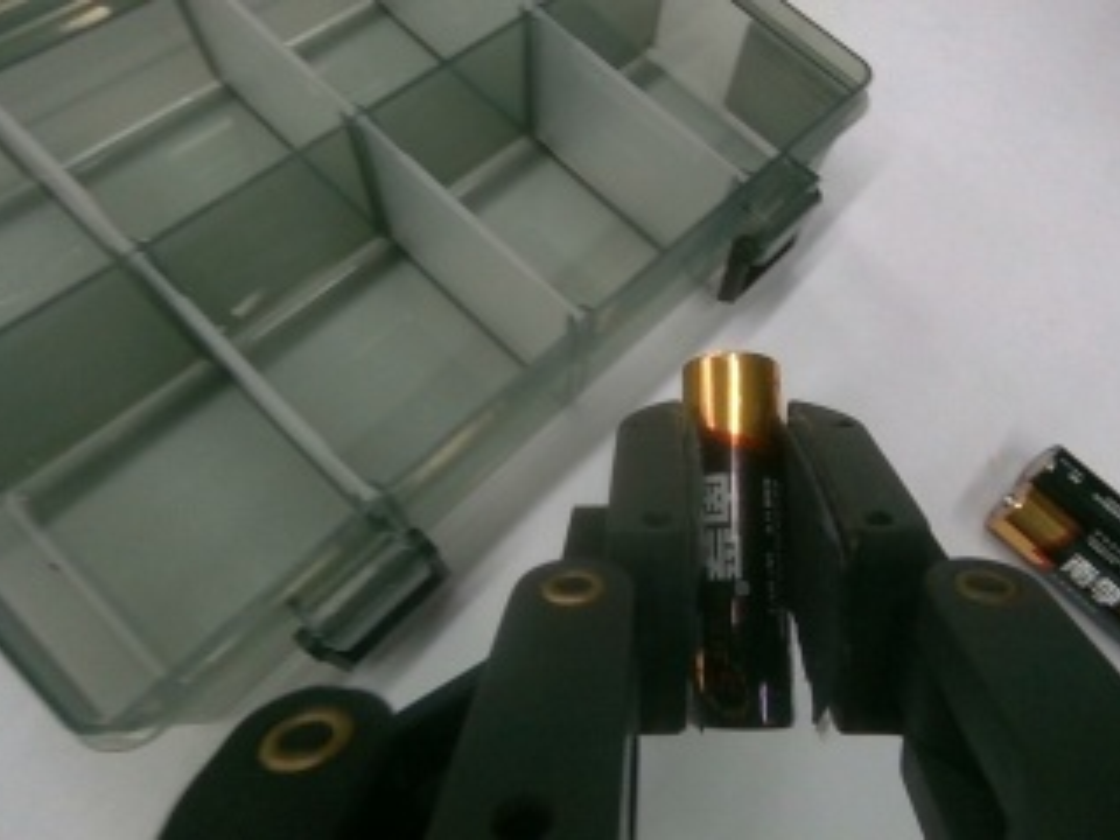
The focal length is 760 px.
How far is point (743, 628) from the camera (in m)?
0.087
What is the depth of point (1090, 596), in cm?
17.2
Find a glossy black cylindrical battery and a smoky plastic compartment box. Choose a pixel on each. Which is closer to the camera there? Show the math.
Glossy black cylindrical battery: pixel (729, 379), depth ≈ 9.6 cm
Smoky plastic compartment box: pixel (313, 222), depth ≈ 16.1 cm
Depths: 9.6 < 16.1
Closer: glossy black cylindrical battery
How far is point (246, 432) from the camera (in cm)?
16.2
